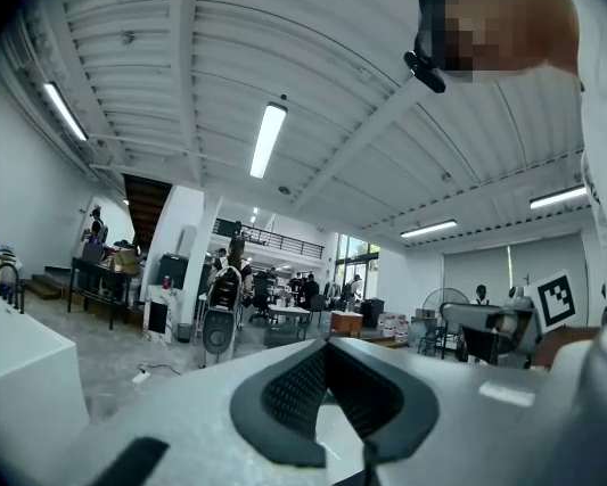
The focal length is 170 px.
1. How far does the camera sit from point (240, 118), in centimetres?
181.6 cm.
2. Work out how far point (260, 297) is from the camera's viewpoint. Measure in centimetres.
371.0 cm.
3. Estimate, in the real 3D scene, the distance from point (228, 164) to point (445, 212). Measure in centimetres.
394.7 cm.
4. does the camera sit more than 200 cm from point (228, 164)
Yep.
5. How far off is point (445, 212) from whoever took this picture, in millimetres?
2680 mm.
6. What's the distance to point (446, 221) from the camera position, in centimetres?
248.1 cm.
